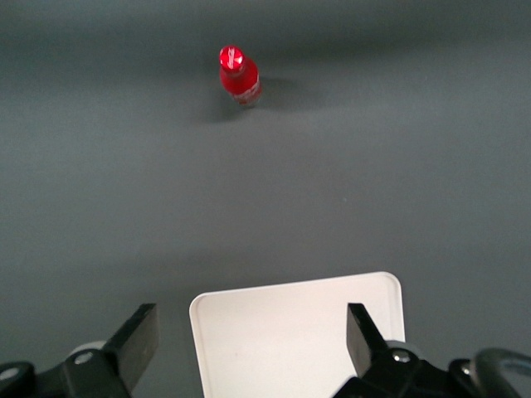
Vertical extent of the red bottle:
16.0 centimeters
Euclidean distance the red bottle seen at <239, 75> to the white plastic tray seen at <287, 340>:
45.7 centimeters
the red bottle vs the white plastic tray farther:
the white plastic tray
